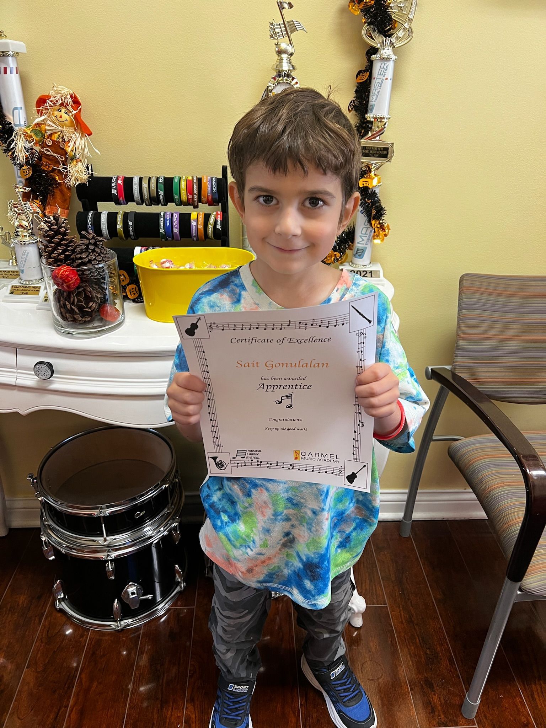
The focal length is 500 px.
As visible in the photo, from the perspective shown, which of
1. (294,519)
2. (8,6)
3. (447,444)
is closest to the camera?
(294,519)

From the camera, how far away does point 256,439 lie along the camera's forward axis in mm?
760

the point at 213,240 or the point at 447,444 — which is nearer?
the point at 213,240

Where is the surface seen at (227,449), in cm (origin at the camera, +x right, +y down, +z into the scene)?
(-7, 13, 78)

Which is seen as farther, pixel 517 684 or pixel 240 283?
pixel 517 684

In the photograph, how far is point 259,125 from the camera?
2.16ft

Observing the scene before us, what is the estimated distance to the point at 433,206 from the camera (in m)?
1.29

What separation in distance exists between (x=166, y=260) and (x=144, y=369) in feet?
0.88

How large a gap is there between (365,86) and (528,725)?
4.91 feet

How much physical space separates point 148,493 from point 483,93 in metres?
1.24

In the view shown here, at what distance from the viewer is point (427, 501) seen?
169 centimetres

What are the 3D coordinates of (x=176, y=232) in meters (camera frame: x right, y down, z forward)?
(-0.22, -0.31, 1.17)

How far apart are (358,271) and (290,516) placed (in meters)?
0.69

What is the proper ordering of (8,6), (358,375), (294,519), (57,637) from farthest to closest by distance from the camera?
(57,637), (8,6), (294,519), (358,375)

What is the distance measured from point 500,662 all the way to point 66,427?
134 centimetres

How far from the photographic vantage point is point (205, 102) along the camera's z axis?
3.81ft

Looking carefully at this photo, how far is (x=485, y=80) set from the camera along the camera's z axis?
1169 millimetres

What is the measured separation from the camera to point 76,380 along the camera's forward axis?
41.8 inches

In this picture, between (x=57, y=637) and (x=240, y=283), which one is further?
(x=57, y=637)

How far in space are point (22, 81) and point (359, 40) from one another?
0.77 m

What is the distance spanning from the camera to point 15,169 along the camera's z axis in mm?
1178

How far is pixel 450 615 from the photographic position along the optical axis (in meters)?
1.37

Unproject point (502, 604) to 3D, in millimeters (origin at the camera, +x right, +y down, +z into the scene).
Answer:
(465, 488, 1018)
